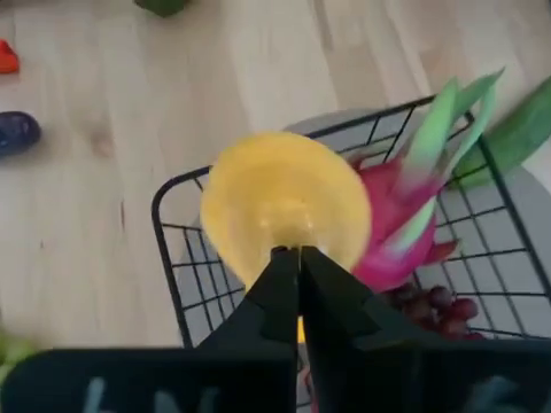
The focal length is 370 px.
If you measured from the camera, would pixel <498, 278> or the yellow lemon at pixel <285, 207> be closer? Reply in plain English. It looks like the yellow lemon at pixel <285, 207> is nearer.
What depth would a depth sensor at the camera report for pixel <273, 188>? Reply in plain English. Somewhere near 13.4 centimetres.
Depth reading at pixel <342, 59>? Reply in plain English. 40.2 centimetres or so.
